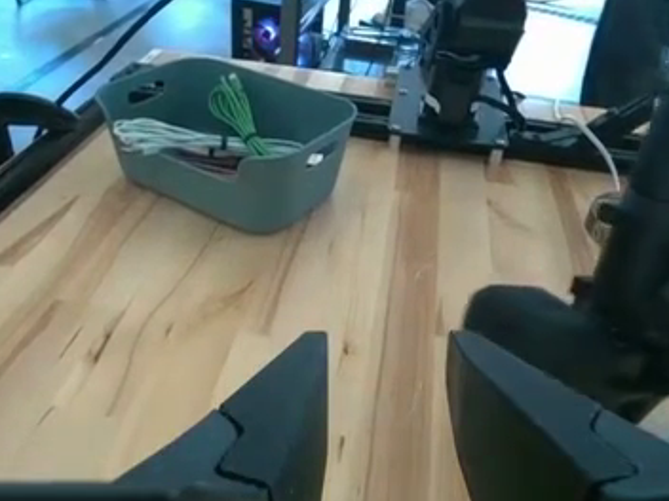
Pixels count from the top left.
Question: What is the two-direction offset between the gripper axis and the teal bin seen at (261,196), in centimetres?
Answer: left by 6.8 centimetres, then down by 6.4 centimetres

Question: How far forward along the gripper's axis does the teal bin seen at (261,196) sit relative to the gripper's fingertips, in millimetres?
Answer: about 366 millimetres

